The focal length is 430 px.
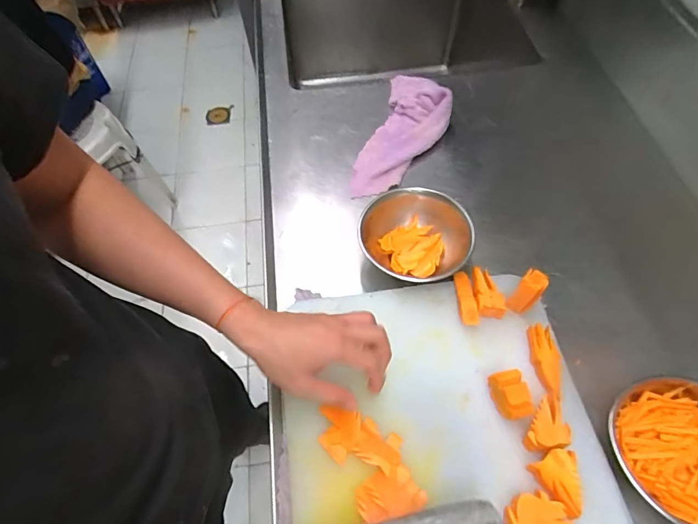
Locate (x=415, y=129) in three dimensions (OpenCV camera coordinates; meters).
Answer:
(0.115, -0.230, 0.748)

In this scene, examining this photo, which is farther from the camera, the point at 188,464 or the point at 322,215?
the point at 322,215

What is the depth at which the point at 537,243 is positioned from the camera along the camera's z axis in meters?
0.651

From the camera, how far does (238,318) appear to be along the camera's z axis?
424mm

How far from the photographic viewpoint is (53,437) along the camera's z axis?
244mm

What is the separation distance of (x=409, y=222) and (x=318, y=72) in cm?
93.7

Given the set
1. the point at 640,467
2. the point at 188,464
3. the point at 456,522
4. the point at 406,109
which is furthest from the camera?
the point at 406,109

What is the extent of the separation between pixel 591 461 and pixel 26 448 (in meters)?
0.509

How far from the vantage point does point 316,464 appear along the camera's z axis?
49.7cm

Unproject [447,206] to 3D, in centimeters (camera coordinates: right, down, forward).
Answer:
(14.5, -8.2, 63.8)

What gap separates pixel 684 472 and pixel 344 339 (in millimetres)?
358

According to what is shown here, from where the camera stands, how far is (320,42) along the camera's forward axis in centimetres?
131.4

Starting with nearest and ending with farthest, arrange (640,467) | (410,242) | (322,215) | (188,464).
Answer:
(188,464), (640,467), (410,242), (322,215)

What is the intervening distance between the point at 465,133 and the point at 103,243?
0.637 m

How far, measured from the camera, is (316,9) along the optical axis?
124.9 centimetres

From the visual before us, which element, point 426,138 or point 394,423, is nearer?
point 394,423

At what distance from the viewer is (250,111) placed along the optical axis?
7.073ft

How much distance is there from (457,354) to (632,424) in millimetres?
194

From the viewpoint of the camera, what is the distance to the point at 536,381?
1.730 ft

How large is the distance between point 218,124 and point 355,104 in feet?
4.947

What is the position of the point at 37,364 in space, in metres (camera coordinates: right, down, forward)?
(-0.172, 0.056, 0.233)

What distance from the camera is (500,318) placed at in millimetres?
556

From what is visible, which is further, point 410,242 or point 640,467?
point 410,242
